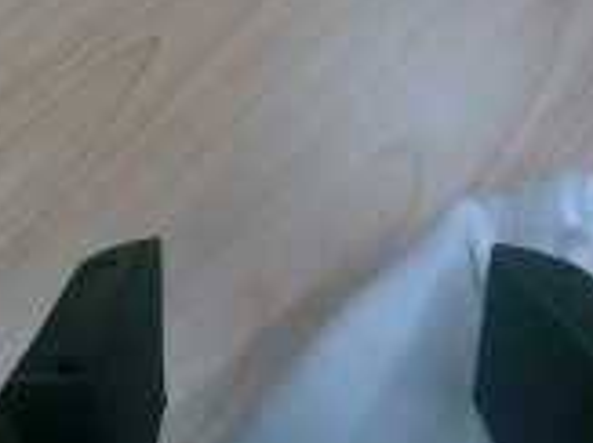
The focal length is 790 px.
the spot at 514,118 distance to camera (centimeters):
16.7
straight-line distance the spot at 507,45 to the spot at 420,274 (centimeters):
5.9
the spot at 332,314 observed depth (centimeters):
15.4
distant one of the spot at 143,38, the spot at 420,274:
spot at 143,38
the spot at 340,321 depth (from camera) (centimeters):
14.5
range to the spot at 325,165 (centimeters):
16.7
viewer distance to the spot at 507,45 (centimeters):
17.4
